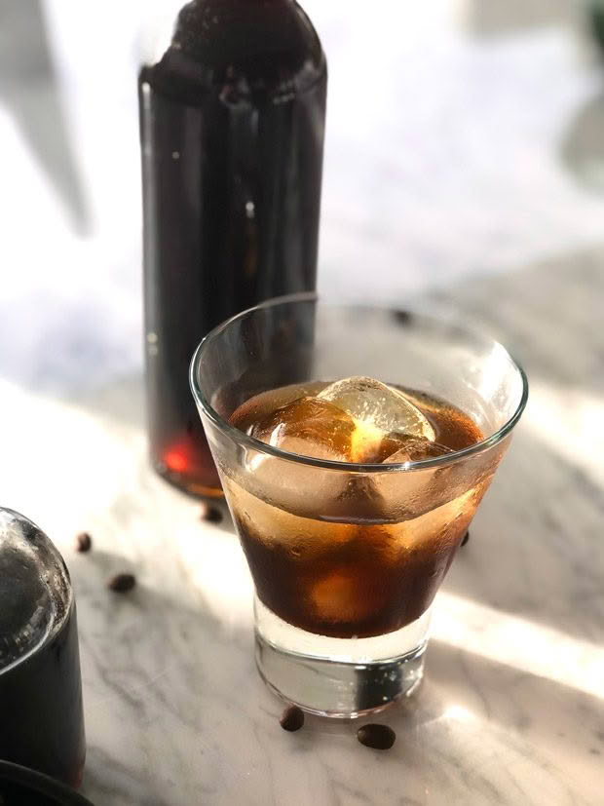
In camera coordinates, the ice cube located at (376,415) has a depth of 0.544 m.
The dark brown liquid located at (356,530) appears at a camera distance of 0.510 m.
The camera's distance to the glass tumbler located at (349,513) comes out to 0.507 m.
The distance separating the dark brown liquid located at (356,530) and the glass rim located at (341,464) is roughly 0.029 m.
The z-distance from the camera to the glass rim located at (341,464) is 0.490 m.
